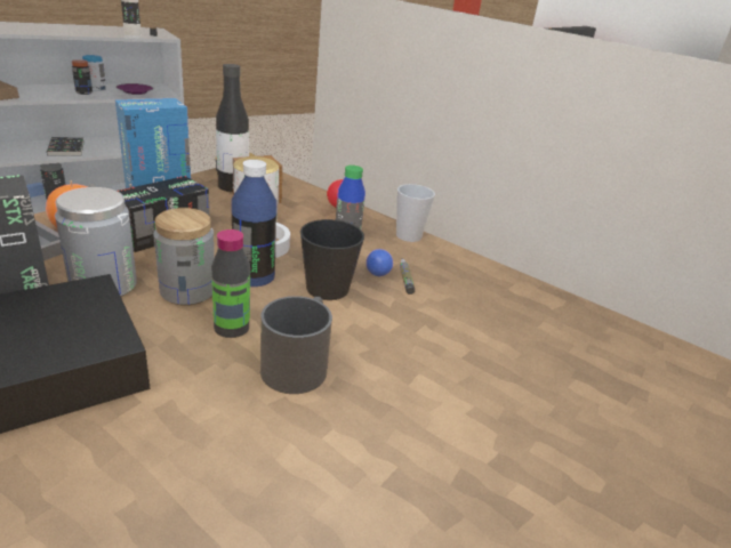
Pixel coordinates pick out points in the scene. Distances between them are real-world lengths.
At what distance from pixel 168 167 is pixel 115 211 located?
1.012 feet

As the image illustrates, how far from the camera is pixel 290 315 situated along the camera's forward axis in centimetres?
65.4

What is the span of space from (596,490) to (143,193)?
2.411 ft

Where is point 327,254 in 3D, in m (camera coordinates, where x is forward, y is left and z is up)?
(0.736, 0.051, 0.027)

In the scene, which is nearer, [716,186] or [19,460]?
[19,460]

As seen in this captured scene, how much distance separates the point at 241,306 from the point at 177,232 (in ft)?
0.399

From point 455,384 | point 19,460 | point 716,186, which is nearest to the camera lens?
point 19,460

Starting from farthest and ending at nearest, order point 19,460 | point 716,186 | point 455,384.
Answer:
point 716,186
point 455,384
point 19,460

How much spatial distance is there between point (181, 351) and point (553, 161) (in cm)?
76.7

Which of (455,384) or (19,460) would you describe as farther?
(455,384)

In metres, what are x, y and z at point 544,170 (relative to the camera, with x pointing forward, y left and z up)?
(1.068, -0.352, 0.203)

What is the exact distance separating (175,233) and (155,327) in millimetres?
121

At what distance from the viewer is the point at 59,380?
539 millimetres

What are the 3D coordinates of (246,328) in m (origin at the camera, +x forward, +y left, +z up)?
(0.700, 0.151, -0.069)

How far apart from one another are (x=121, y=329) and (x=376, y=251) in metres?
0.384

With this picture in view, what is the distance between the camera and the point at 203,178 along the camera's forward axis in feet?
3.672

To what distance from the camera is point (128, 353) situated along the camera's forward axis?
567mm

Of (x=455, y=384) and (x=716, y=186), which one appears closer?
(x=455, y=384)

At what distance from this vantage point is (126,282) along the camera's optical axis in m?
0.735

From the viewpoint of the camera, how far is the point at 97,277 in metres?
0.677

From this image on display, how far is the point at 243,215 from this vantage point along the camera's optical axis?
2.431 ft

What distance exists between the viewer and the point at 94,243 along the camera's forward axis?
68.1 centimetres

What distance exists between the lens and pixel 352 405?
0.614 m
